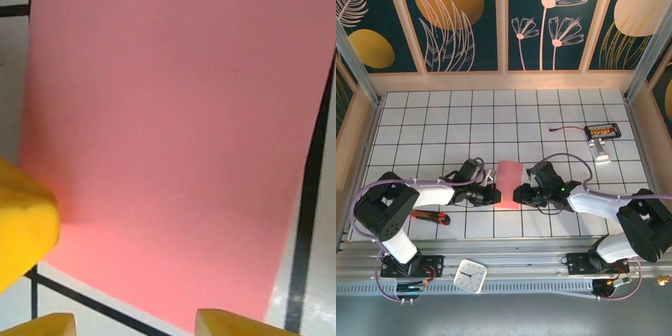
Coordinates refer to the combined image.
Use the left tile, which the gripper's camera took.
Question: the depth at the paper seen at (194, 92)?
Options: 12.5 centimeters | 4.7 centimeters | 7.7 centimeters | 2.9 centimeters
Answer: 12.5 centimeters

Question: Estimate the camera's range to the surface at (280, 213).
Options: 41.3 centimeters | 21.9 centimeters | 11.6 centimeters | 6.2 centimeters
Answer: 11.6 centimeters

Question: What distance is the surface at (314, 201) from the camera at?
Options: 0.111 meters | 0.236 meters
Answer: 0.111 meters

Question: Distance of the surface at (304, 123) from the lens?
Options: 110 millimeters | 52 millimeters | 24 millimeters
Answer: 110 millimeters

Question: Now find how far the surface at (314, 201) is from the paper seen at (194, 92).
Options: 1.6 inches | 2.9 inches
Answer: 1.6 inches

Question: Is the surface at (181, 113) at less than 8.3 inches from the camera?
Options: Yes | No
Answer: Yes

